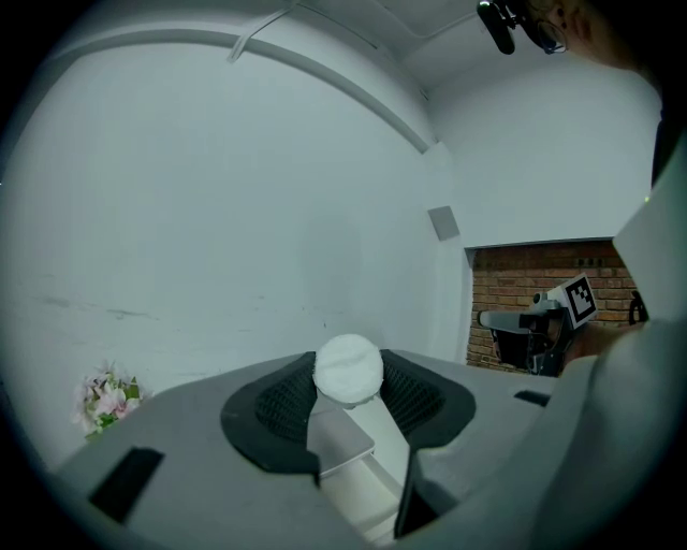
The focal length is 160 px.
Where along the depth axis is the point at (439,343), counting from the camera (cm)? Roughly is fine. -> About 92 cm.
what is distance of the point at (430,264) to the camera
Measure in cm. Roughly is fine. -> About 92 cm from the camera.
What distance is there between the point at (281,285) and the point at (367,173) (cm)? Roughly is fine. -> Looks like 58 cm.
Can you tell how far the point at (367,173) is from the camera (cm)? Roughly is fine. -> Depth: 63 cm.
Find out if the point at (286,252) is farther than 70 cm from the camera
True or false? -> False
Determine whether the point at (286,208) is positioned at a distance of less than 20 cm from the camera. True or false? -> False
